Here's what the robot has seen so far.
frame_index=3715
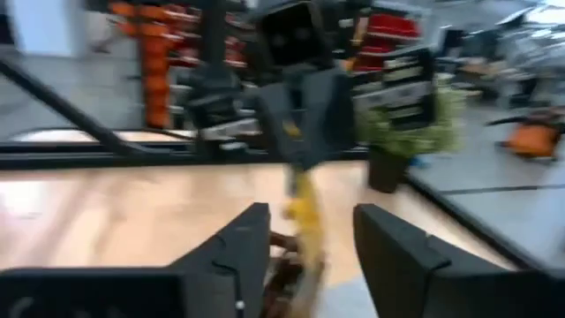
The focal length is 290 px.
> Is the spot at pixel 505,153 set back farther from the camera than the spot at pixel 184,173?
Yes
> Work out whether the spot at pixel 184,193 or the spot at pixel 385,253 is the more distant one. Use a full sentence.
In terms of distance to the camera, between the spot at pixel 184,193 and the spot at pixel 385,253 the larger belongs to the spot at pixel 184,193.
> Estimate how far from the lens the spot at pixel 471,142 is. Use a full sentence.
Seen from the camera, the spot at pixel 471,142 lies at a depth of 354.2 centimetres.
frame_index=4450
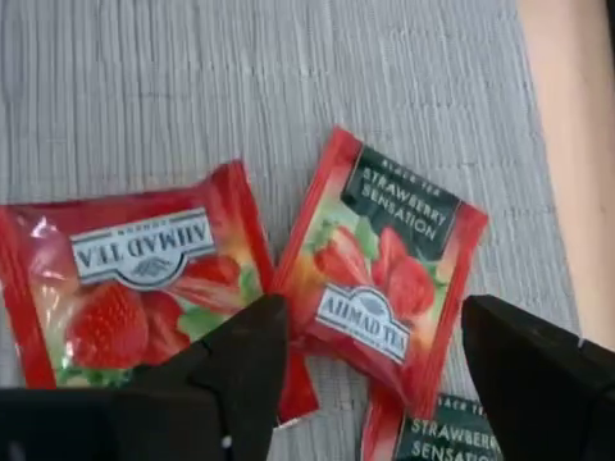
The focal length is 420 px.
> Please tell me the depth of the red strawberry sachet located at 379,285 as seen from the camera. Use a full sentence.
Measured from the camera, the red strawberry sachet located at 379,285 is 12.7 centimetres away.
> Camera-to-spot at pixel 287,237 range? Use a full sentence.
The spot at pixel 287,237 lies at roughly 12.9 centimetres from the camera.
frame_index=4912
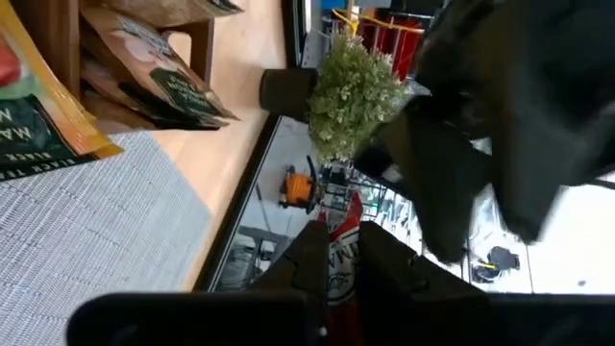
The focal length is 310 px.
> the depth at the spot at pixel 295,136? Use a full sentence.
Measured from the camera, the spot at pixel 295,136 is 403.1 centimetres away.
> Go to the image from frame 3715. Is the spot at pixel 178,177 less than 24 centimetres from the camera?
No
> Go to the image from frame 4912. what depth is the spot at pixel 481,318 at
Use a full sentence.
The range from the camera to the spot at pixel 481,318 is 3.7 centimetres.
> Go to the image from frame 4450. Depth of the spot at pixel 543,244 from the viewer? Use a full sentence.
The spot at pixel 543,244 lies at roughly 16.0 centimetres from the camera.
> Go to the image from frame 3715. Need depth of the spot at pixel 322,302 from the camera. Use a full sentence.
From the lens, the spot at pixel 322,302 is about 28.6 centimetres away.
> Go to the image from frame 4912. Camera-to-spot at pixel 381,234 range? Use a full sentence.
Looking through the camera, the spot at pixel 381,234 is about 8.9 centimetres away.
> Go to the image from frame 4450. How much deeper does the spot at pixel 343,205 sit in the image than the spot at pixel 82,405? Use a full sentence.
The extra depth of the spot at pixel 343,205 over the spot at pixel 82,405 is 9.5 centimetres.
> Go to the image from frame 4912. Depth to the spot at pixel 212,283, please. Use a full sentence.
The camera is separated from the spot at pixel 212,283 by 39.8 centimetres.
